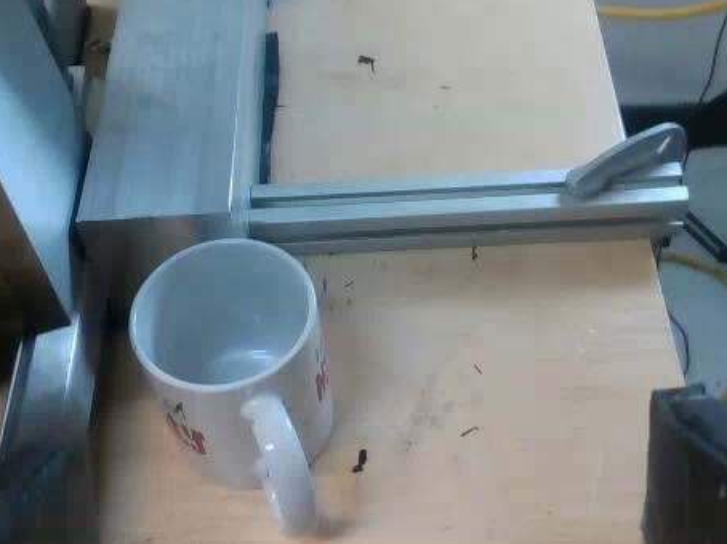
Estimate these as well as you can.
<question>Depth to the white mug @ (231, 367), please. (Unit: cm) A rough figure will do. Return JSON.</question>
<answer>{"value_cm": 48}</answer>
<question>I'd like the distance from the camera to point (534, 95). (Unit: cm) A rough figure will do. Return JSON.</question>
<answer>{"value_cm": 63}</answer>
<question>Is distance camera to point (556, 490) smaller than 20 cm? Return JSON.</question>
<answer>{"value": false}</answer>
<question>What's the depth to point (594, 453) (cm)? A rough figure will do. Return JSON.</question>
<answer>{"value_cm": 47}</answer>
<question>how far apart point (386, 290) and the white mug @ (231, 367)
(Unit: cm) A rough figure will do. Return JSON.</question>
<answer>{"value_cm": 11}</answer>
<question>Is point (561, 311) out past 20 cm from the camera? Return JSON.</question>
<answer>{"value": true}</answer>
